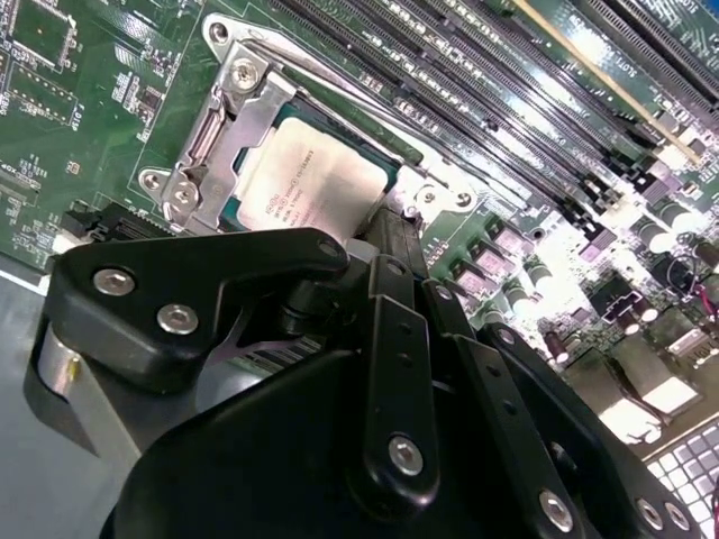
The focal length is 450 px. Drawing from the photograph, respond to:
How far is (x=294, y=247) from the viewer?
0.109 m

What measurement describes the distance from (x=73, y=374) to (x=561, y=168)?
147mm

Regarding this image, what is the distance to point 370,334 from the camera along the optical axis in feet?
0.295

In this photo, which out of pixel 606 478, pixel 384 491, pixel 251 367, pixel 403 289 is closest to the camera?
pixel 384 491

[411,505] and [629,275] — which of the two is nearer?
[411,505]

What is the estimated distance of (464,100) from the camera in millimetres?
139

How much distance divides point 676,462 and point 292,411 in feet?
0.551

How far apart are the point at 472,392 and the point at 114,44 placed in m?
0.142

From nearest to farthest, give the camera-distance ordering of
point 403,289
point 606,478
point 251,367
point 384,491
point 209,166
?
1. point 384,491
2. point 606,478
3. point 403,289
4. point 209,166
5. point 251,367

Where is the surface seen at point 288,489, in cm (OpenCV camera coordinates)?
(-1.0, 3.0, 6.0)

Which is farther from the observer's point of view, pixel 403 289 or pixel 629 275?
pixel 629 275

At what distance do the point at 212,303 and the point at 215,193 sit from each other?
82 mm

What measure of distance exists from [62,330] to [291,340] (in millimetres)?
52

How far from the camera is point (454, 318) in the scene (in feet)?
0.385

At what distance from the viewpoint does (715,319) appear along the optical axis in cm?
15.2

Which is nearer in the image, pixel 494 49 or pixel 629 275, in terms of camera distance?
pixel 494 49

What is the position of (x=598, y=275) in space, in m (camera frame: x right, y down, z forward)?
(0.094, 0.004, 0.173)

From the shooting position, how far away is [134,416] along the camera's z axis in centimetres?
6.8

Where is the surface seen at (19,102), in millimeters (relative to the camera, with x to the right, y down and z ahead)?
(-111, -54, 144)

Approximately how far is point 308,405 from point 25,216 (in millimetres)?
154

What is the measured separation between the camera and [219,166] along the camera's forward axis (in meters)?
0.147

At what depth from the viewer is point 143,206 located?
16.2 centimetres

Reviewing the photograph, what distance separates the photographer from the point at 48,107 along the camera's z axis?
14.5 centimetres
